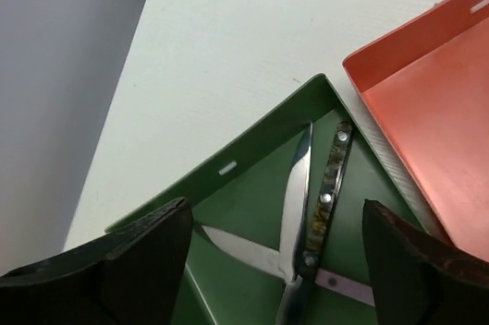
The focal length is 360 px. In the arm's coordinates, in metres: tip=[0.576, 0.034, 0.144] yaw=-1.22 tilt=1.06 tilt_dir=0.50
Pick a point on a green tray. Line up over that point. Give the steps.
Green tray: at (228, 301)
Spot straight below the gripper: (324, 215)
Offset right in the picture ≈ -0.080 m
Offset up in the picture ≈ -0.067 m
Picture right, in the arm's axes = (cos(yaw), sin(yaw)) = (cos(-1.22), sin(-1.22)) = (0.344, -0.939)
Picture up, in the arm's axes = (-sin(yaw), cos(yaw)) = (0.939, 0.344)
Move = offset right × picture right + offset up × picture up = -0.080 × (0.344, -0.939) + (-0.067) × (0.939, 0.344) = (-0.090, 0.052) m
Goal = tip + move = (0.576, 0.034) + (-0.090, 0.052) = (0.486, 0.086) m
Distance to move = √((-0.090)² + 0.052²) = 0.104 m
Lined up before the move (within 0.02 m)? 0.104 ≥ 0.02, so no
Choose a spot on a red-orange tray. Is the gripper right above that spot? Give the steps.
Red-orange tray: at (475, 90)
Spot straight below the gripper: (324, 215)
Offset right in the picture ≈ 0.106 m
Offset up in the picture ≈ 0.085 m
Picture right, in the arm's axes = (cos(yaw), sin(yaw)) = (cos(-1.22), sin(-1.22)) = (0.344, -0.939)
Picture up, in the arm's axes = (-sin(yaw), cos(yaw)) = (0.939, 0.344)
Move = offset right × picture right + offset up × picture up = 0.106 × (0.344, -0.939) + 0.085 × (0.939, 0.344) = (0.116, -0.070) m
Goal = tip + move = (0.576, 0.034) + (0.116, -0.070) = (0.692, -0.036) m
Distance to move = √(0.116² + (-0.070)²) = 0.135 m
Lined up (within 0.02 m)? 0.135 ≥ 0.02, so no
